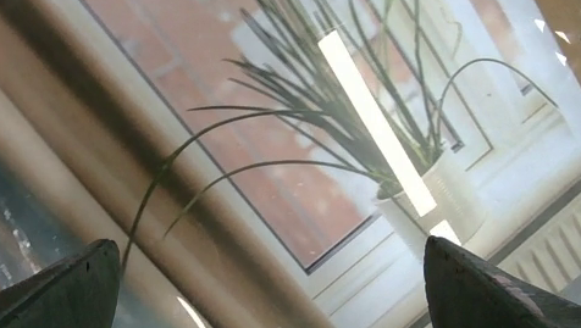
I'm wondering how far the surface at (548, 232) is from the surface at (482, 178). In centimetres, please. around 5.4 cm
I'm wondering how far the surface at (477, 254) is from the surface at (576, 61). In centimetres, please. around 11.0 cm
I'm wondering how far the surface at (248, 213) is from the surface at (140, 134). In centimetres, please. around 6.0 cm
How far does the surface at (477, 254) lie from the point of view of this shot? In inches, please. around 10.9 in
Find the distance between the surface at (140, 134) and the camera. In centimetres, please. around 22.5 cm
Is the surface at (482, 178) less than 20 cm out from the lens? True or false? false
